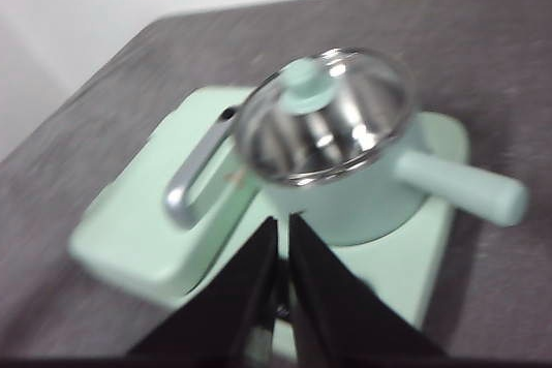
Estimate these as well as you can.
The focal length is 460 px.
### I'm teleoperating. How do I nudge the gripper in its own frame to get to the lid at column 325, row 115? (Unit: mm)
Right 37 mm, down 66 mm, forward 261 mm.

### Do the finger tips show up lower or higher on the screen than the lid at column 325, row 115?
Lower.

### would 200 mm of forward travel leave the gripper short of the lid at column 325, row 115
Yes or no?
Yes.

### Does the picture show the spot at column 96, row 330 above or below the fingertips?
Below.

